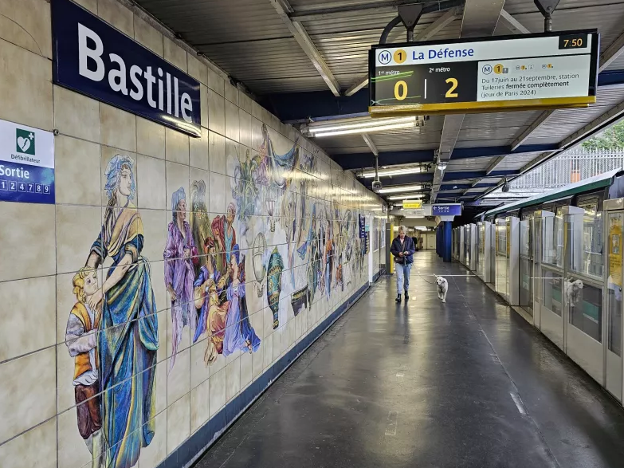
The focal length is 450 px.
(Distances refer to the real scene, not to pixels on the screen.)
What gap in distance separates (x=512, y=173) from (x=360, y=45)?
9.55m

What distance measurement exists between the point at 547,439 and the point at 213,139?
3782mm

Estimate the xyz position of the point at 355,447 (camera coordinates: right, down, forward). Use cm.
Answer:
(36, 173, 361)

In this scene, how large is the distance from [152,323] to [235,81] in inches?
109

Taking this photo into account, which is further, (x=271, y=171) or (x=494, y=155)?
(x=494, y=155)

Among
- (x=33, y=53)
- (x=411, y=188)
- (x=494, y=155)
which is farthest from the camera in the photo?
(x=411, y=188)

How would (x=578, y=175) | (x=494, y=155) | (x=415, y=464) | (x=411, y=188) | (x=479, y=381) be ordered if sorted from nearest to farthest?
(x=415, y=464) → (x=479, y=381) → (x=494, y=155) → (x=411, y=188) → (x=578, y=175)

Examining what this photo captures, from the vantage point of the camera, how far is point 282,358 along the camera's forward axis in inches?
216

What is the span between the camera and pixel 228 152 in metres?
4.11

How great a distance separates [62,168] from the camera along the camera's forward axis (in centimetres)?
230

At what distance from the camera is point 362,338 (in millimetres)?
7251

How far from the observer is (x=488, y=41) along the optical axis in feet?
10.2

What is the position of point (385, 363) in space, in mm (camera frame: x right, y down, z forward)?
(968, 1701, 5859)

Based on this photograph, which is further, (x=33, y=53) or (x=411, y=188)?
(x=411, y=188)

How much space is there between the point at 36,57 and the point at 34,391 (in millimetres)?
1565

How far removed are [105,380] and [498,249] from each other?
460 inches

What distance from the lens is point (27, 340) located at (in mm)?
2084

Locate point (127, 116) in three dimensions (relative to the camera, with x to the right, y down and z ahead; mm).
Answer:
(-1129, -724, 2796)

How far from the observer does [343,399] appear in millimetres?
4620

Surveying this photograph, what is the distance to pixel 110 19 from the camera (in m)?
2.69

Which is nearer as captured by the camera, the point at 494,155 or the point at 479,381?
the point at 479,381

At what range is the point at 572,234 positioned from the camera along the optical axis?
607 centimetres

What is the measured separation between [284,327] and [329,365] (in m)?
0.81
